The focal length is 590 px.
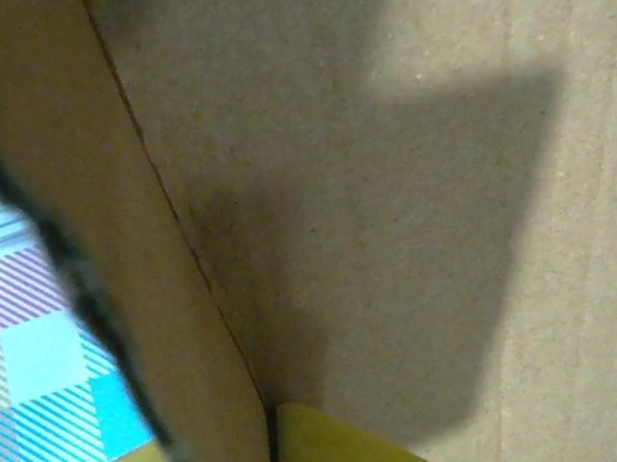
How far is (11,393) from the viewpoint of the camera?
2.050 ft

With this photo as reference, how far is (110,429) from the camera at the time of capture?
2.014 ft

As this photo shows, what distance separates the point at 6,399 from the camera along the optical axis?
62.2 cm

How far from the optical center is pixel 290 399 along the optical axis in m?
0.093

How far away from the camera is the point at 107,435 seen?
61.2cm

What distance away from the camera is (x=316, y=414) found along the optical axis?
88 mm
